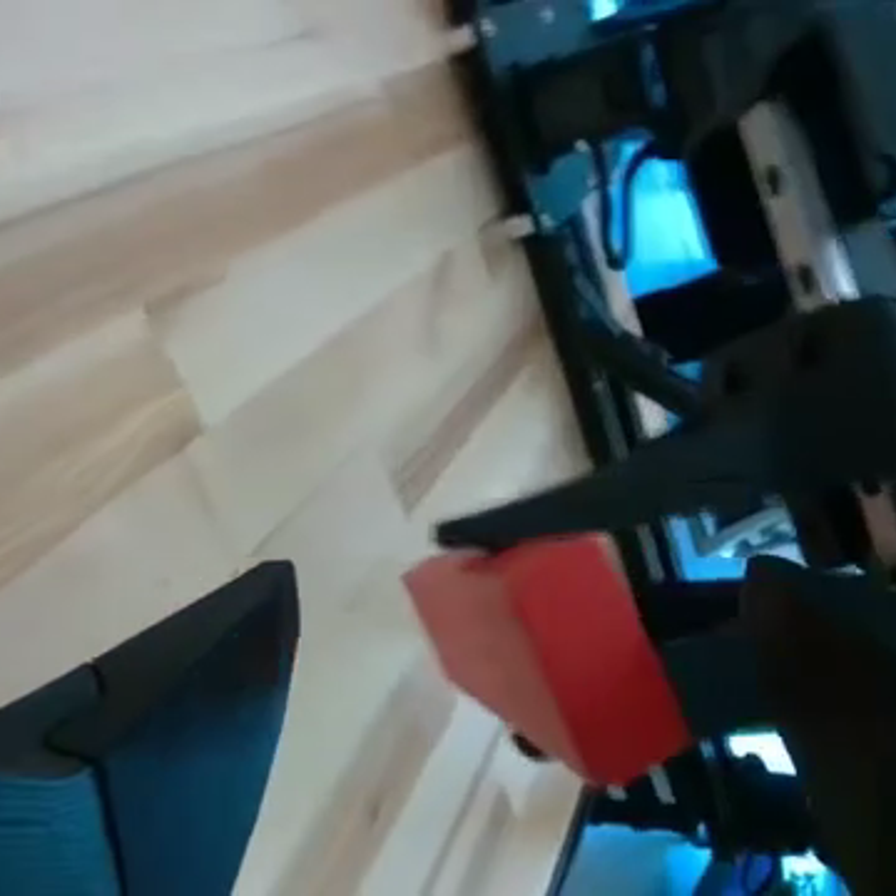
The horizontal and vertical correction to target the red block located at (528,611) is 2 mm to the right and 4 mm down.
The z-distance from the camera to the red block located at (528,611) is 115 mm.
